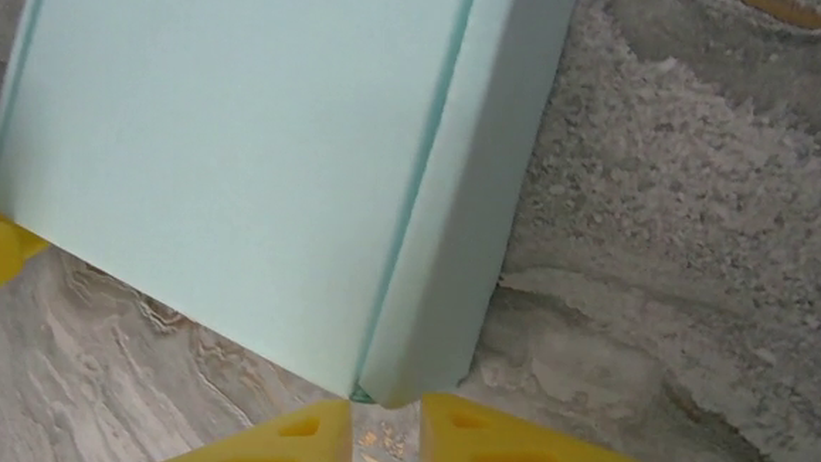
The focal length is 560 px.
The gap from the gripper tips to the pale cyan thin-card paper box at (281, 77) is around 68 mm.
